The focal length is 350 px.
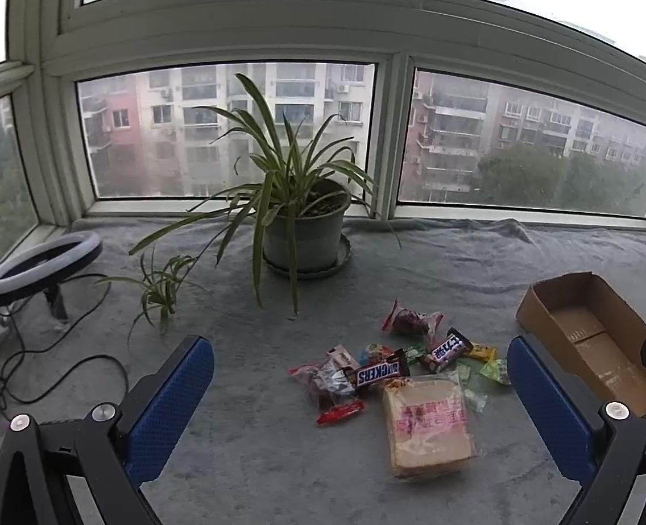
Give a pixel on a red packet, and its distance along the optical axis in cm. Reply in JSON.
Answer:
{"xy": [412, 321], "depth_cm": 44.0}

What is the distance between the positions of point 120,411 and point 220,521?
0.28 meters

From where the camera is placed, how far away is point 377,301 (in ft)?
1.67

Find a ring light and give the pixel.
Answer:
(41, 264)

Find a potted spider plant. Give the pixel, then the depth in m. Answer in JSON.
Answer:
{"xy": [306, 222], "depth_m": 0.479}

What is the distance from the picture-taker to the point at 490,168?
66.9 cm

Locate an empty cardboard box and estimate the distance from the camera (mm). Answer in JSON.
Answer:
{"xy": [593, 341], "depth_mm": 416}

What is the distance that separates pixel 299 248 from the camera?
0.52 metres

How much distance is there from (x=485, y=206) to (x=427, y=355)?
1.527 ft

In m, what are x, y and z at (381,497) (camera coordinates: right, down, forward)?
(0.050, 0.230, 0.282)

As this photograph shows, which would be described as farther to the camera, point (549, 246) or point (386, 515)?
point (549, 246)

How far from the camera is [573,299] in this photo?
18.89 inches

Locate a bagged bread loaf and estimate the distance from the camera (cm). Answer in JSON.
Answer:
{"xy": [428, 426], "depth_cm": 31.3}

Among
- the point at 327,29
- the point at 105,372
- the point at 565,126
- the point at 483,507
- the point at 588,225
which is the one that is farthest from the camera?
the point at 588,225

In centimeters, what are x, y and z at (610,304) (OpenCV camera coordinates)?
(46.1, 8.0, 42.4)

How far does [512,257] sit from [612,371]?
0.30 meters

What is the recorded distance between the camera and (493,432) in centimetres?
33.0

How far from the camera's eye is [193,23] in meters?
0.45

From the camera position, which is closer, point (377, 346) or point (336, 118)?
point (377, 346)

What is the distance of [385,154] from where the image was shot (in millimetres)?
601

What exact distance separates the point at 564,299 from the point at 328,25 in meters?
0.59

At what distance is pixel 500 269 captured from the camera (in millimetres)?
573
